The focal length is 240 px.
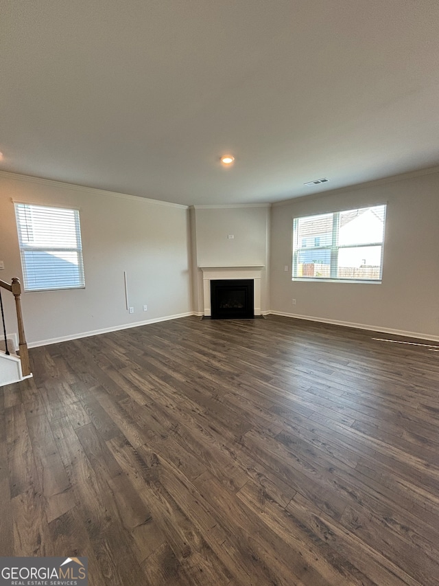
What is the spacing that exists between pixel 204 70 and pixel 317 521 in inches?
113

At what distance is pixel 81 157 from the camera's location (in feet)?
9.87

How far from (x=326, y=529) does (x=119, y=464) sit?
1252mm

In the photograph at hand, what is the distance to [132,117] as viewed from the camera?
221cm

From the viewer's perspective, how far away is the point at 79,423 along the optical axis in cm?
198

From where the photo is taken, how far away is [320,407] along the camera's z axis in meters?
2.13

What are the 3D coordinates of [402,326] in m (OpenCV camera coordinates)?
(3.15, 0.58, 4.07)

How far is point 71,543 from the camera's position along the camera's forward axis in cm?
111

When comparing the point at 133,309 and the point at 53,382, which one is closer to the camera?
the point at 53,382

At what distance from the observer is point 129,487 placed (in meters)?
1.40

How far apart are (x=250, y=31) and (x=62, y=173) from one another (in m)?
3.27

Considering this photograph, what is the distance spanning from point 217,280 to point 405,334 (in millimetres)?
3759

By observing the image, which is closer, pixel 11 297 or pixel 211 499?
pixel 211 499

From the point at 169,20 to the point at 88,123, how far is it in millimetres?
1352

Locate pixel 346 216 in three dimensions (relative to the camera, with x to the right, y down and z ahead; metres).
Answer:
(2.46, -1.48, 4.60)

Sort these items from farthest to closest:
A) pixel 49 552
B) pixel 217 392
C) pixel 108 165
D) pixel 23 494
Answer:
pixel 108 165 > pixel 217 392 > pixel 23 494 > pixel 49 552

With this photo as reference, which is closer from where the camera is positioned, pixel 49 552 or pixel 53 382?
pixel 49 552

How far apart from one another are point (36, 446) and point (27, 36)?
2.70m

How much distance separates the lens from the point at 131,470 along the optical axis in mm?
1515

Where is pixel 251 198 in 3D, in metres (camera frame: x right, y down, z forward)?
(0.69, -2.03, 5.10)

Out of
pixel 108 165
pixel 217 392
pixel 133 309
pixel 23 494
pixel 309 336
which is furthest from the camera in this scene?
pixel 133 309

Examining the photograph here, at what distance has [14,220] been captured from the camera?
3543 mm

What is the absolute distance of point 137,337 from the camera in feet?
13.9
